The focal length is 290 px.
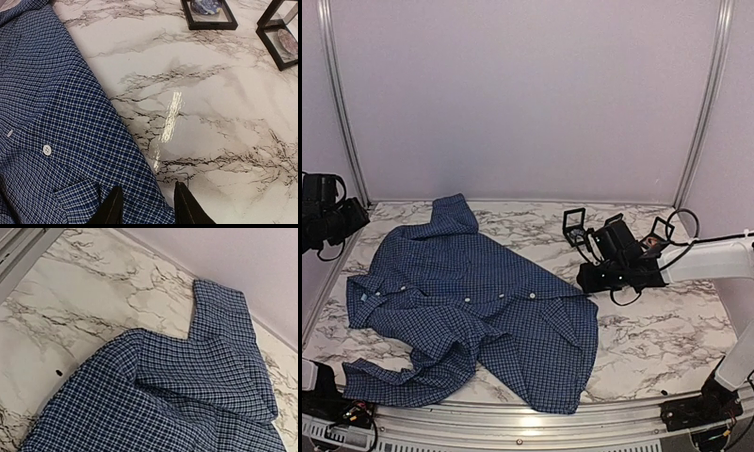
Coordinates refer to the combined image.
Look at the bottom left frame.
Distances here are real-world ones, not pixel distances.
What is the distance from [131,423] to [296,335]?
0.43 meters

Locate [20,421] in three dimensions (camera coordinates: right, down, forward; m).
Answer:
(-0.127, 0.083, 0.262)

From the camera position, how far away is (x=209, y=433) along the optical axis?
34.1 centimetres

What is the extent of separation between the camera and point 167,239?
1.528 ft

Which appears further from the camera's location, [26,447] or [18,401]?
[18,401]

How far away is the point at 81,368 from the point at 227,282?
0.33 m

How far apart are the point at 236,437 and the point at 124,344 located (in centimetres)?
19.5

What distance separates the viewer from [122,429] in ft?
0.89

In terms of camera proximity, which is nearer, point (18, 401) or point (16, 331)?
point (18, 401)

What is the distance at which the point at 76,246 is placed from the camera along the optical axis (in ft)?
1.28

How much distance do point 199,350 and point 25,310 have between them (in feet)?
0.79

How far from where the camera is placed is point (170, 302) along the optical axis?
428 millimetres

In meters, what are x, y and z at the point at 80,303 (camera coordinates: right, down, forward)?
(-0.086, -0.046, 0.354)

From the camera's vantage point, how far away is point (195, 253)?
47.1 centimetres

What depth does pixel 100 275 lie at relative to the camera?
0.39 m

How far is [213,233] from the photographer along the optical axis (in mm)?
433

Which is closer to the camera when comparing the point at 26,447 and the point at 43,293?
the point at 26,447
